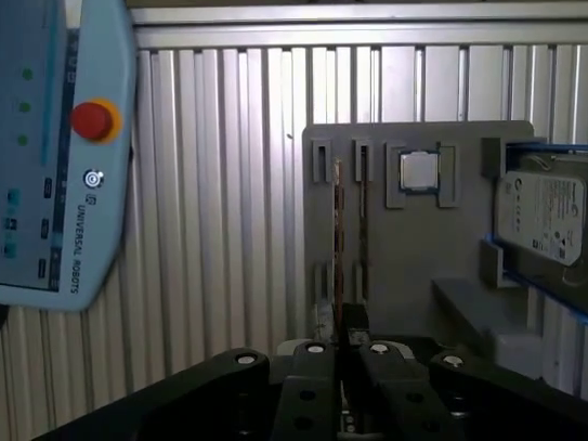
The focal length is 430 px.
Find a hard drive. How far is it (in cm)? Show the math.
Pixel: (571, 227)
Edge pixels: (570, 145), (570, 307)
Apparent size = 307 - 145 = 162 px
Physical size ~ 10.7 cm
Depth = focal length * physical size / apparent size = 430 * 10.7 / 162 = 28.4 cm
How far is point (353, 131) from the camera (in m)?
0.38
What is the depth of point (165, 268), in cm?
40.4
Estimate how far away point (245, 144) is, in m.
0.39
